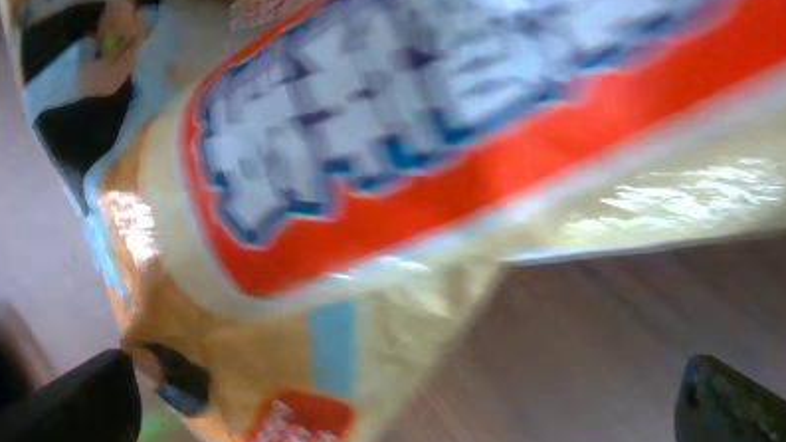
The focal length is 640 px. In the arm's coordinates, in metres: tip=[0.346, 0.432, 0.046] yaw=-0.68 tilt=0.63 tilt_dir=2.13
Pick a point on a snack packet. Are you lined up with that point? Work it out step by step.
Snack packet: at (652, 22)
Where the gripper would land if lowered straight down: (547, 267)
Gap right in the picture ≈ 0.030 m
Gap up in the picture ≈ 0.053 m
Picture right, in the arm's axes = (cos(yaw), sin(yaw)) = (cos(-0.68), sin(-0.68)) = (0.778, -0.629)
Picture up, in the arm's axes = (-sin(yaw), cos(yaw)) = (0.629, 0.778)
Move = gap right × picture right + gap up × picture up = 0.030 × (0.778, -0.629) + 0.053 × (0.629, 0.778) = (0.057, 0.022) m
Target = tip + move = (0.346, 0.432) + (0.057, 0.022) = (0.403, 0.454) m
Distance to move = √(0.057² + 0.022²) = 0.061 m
Lined up (within 0.02 m)? 0.061 ≥ 0.02, so no
